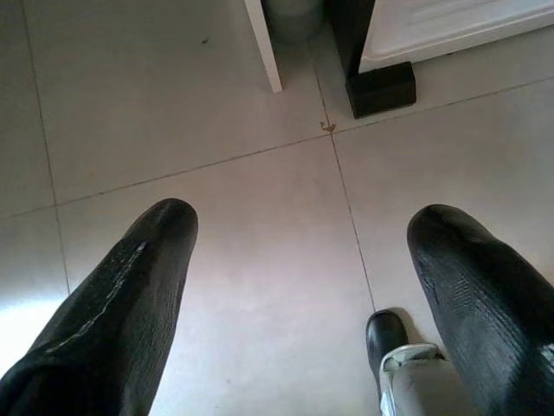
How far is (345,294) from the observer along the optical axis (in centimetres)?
63.1

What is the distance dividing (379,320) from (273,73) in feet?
1.50

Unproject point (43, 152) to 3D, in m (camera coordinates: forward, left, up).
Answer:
(0.726, 0.495, 0.108)

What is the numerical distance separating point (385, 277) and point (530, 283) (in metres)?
0.59

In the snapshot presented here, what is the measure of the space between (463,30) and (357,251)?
401mm

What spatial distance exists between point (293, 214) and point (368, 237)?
14.0 cm

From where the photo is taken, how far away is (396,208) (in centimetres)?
63.2

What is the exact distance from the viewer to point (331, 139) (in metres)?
0.65

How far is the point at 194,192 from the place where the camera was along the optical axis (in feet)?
2.20

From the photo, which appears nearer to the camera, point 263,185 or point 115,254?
point 115,254

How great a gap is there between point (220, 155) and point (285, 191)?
0.14 metres

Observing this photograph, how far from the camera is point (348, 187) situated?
2.110ft

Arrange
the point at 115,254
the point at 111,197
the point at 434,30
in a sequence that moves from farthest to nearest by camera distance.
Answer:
1. the point at 111,197
2. the point at 434,30
3. the point at 115,254

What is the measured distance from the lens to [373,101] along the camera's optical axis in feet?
2.06

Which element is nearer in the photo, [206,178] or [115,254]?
[115,254]

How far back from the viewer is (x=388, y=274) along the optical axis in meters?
0.63

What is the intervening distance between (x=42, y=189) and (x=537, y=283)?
841 millimetres

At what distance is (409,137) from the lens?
639mm

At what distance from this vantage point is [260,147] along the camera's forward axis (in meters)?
0.67

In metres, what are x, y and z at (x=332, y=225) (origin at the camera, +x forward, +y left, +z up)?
(0.640, -0.094, -0.037)

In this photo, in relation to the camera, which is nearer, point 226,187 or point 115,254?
point 115,254

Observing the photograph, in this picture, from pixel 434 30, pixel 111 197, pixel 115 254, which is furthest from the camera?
pixel 111 197

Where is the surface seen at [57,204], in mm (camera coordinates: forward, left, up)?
(702, 451, 0)
